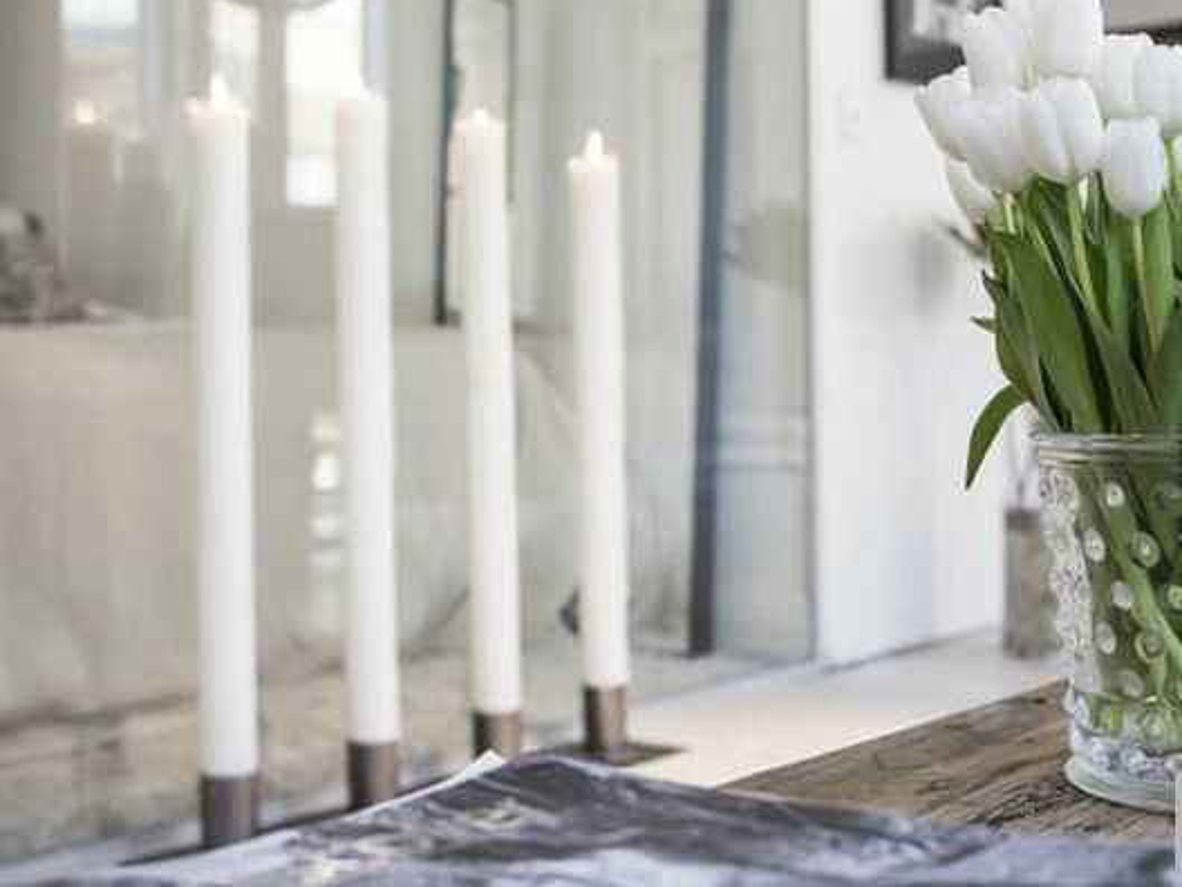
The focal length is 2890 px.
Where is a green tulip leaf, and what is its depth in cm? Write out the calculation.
Pixel: (990, 428)
Edges: (963, 484), (1010, 386)
Span in the image = √((1010 − 963)² + (484 − 386)²) = 109 px
True span ≈ 5.6 cm
Distance = focal length × true span / span in the image = 2890 × 5.6 / 109 = 148.5 cm
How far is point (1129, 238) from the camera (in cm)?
138.4
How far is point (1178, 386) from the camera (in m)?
1.352
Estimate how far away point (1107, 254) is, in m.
1.377
